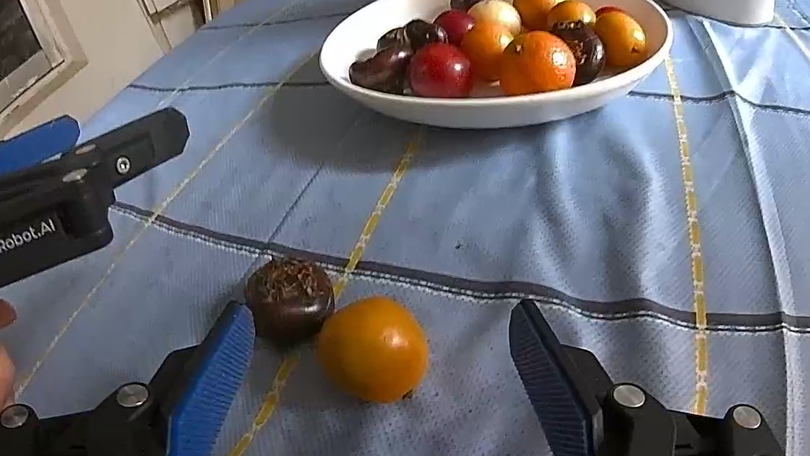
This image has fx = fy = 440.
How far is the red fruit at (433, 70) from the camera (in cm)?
25.8
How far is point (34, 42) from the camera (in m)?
1.006
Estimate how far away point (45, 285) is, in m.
0.250
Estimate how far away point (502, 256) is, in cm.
18.6
